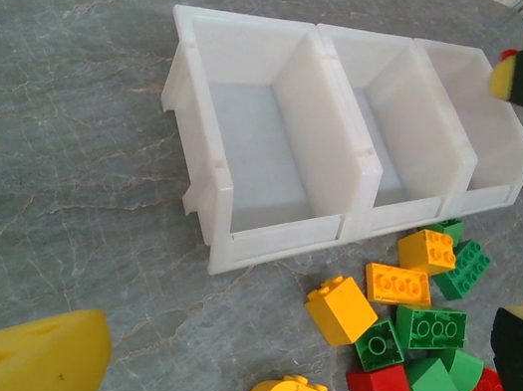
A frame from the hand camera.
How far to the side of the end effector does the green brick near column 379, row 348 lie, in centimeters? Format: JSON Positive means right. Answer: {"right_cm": 6.4}
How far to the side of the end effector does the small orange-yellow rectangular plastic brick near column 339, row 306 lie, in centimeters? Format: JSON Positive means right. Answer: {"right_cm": 3.0}
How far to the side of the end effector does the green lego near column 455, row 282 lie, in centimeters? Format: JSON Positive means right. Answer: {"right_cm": 14.8}
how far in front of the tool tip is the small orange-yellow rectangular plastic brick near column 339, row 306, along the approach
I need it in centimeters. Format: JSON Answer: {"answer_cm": 14.9}
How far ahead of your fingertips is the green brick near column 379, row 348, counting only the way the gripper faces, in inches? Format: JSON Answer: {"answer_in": 5.9}
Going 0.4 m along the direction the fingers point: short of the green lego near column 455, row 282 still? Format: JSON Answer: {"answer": false}
